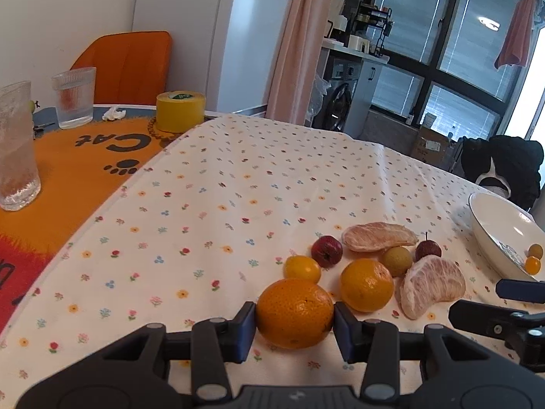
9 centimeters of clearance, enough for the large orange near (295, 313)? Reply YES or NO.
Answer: YES.
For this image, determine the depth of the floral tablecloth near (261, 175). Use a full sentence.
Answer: The floral tablecloth near (261, 175) is at a depth of 31.6 centimeters.
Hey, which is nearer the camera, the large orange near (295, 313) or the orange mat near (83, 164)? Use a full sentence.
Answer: Looking at the large orange near (295, 313) and the orange mat near (83, 164), the camera sits closer to the large orange.
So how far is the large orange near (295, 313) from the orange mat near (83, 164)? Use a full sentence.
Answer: The distance separating the large orange near (295, 313) and the orange mat near (83, 164) is roughly 33.2 centimeters.
